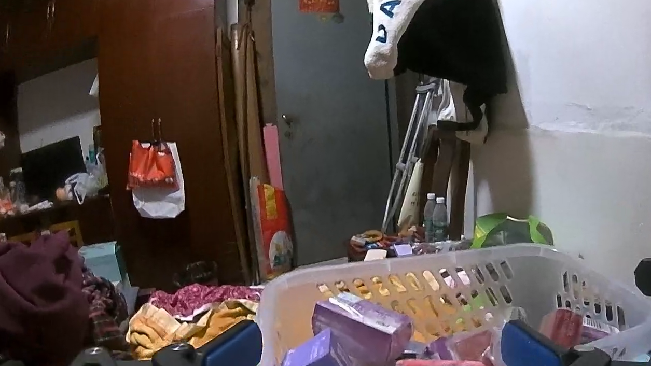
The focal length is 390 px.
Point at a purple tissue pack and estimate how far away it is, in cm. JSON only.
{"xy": [373, 333], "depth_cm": 26.5}
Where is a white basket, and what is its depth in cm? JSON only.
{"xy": [448, 293], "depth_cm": 36.8}
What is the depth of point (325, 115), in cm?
247.3
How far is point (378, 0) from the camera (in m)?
1.006
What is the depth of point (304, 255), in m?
2.663
